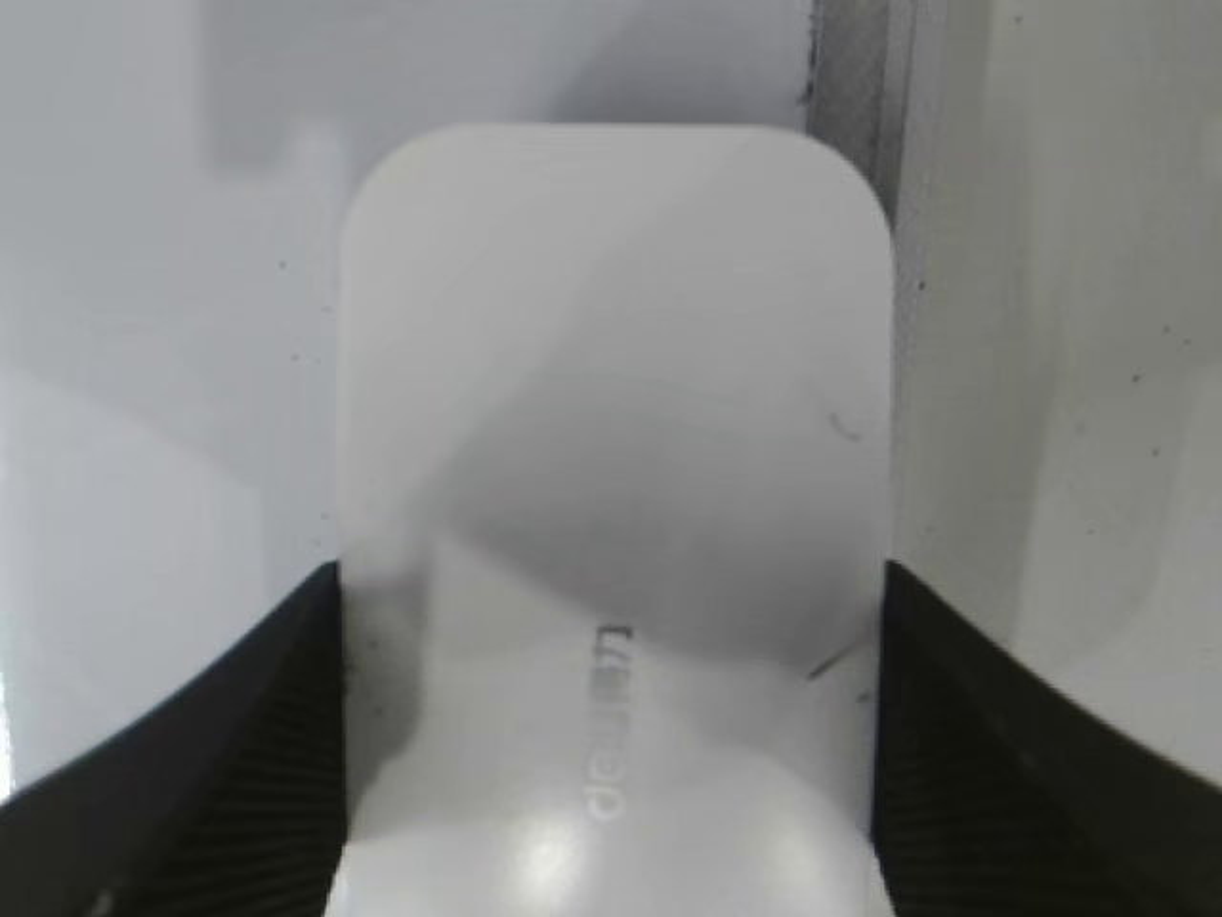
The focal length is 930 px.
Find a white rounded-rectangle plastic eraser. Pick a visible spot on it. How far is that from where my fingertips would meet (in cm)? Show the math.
Where the fingertips would meet: pixel (606, 620), depth ≈ 12.1 cm
White rounded-rectangle plastic eraser: pixel (611, 440), depth ≈ 10.3 cm
Ahead = object depth - fingertip depth = 10.3 - 12.1 = -1.8 cm
Right of the fingertips ≈ 0.1 cm
Down from the fingertips ≈ -2.4 cm
Distance = sqrt(ahead^2 + right^2 + down^2) = sqrt((-1.8)^2 + 0.1^2 + (-2.4)^2) = 3.0 cm
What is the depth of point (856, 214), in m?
0.10
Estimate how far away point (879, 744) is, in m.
0.10
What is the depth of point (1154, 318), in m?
0.14
